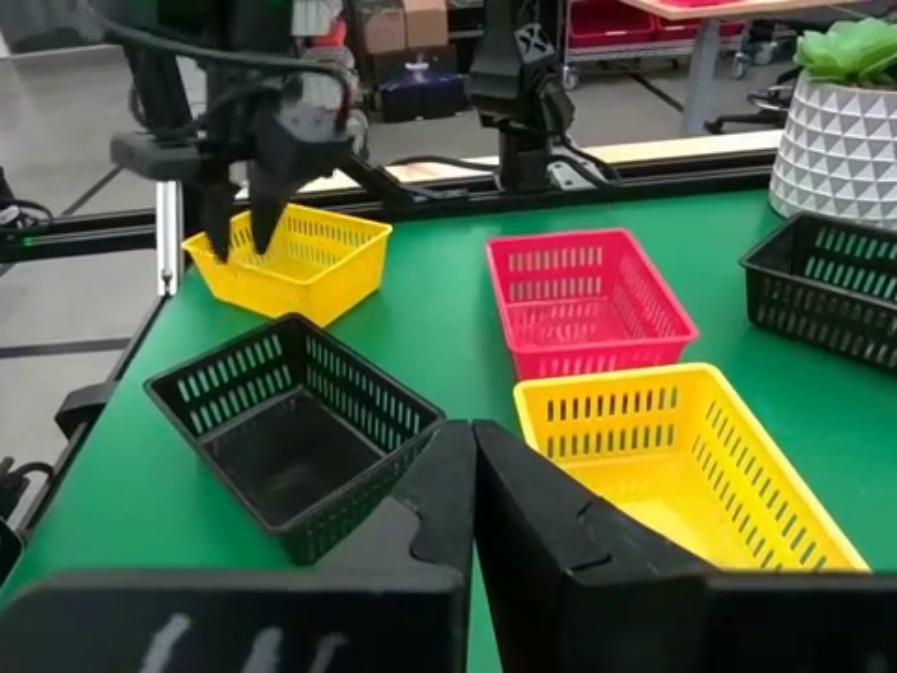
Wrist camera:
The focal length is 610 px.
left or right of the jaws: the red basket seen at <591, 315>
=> right
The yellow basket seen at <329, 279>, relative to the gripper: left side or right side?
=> left
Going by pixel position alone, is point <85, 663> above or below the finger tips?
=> below
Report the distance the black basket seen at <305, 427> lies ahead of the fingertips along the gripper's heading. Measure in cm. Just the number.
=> 25.1
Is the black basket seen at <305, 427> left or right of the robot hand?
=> left
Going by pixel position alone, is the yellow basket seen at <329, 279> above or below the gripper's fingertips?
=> above
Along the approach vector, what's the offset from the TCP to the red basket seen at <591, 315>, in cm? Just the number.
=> 34.5
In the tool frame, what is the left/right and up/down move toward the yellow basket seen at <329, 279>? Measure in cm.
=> 7.3 to the left, then 6.2 down
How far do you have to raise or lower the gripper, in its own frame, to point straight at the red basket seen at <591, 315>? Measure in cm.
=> 8.9 down
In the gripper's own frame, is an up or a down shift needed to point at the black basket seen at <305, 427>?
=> down
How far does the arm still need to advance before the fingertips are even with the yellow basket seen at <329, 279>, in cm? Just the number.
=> 34.8
